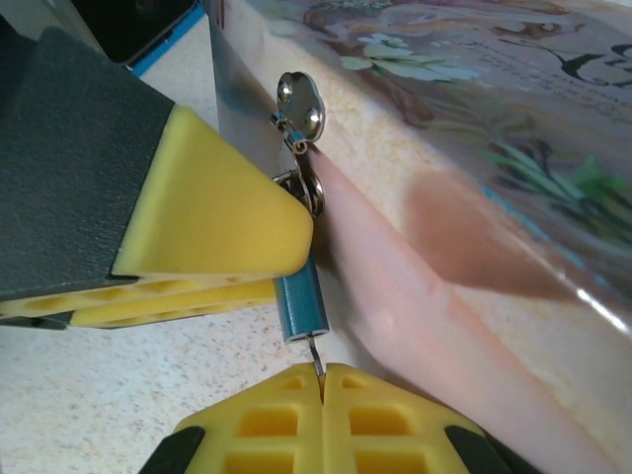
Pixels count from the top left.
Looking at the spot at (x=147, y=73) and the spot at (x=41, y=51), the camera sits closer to the spot at (x=41, y=51).
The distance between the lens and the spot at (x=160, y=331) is 29 centimetres.
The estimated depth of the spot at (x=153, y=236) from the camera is 7 centimetres.
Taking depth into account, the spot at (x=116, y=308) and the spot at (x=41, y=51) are 6 centimetres apart.
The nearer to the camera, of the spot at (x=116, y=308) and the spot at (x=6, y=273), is the spot at (x=6, y=273).
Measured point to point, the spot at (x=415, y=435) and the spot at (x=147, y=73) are 65 centimetres apart.
